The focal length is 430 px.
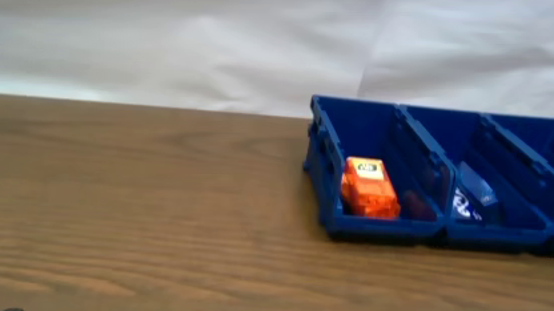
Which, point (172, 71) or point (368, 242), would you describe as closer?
point (368, 242)

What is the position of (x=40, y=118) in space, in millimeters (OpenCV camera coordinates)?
(-302, -47, 525)

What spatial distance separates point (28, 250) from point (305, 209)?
0.258 m

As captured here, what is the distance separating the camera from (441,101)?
25.58 inches

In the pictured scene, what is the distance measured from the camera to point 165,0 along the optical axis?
21.43 inches

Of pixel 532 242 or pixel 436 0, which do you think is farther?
pixel 436 0

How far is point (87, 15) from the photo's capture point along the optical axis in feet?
1.779

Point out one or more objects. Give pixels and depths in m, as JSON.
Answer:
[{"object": "tray", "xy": [317, 158], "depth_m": 0.462}]

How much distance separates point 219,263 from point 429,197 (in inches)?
7.85

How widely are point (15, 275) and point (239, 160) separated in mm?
273

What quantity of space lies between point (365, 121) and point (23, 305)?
1.266 ft

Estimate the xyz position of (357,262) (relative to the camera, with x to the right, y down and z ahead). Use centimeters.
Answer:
(6.9, 9.4, 38.2)

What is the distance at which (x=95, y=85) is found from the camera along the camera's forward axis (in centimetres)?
58.7

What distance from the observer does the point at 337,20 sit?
57.3 cm

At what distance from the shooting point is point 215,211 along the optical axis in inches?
16.32

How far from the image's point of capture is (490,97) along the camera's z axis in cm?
65.7

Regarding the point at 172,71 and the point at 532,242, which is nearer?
the point at 532,242

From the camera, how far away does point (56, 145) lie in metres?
0.475
